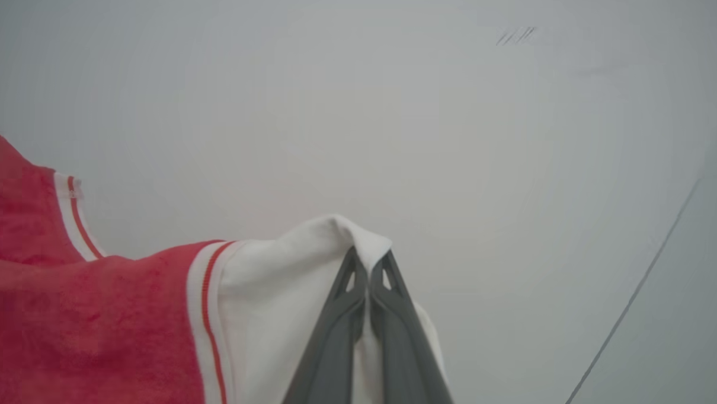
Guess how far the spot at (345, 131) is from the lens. about 277 millimeters
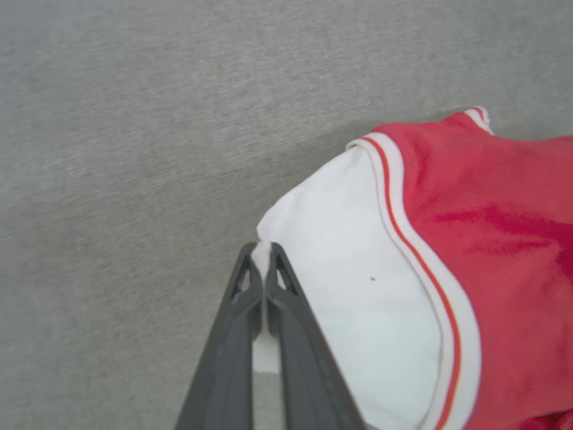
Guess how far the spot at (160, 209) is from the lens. about 166 millimeters
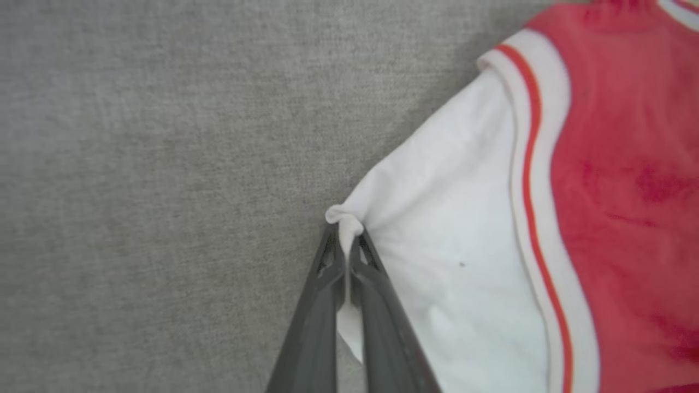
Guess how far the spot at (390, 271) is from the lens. about 93 millimeters
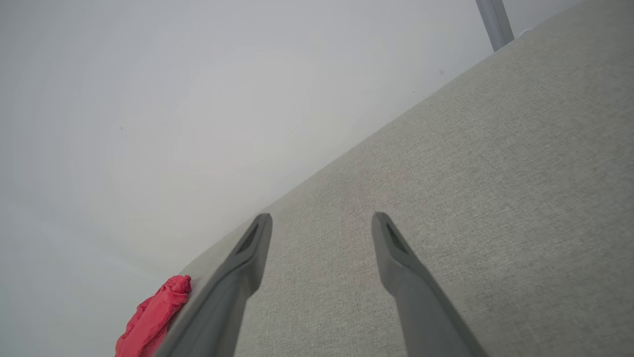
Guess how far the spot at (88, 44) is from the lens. about 476 millimeters
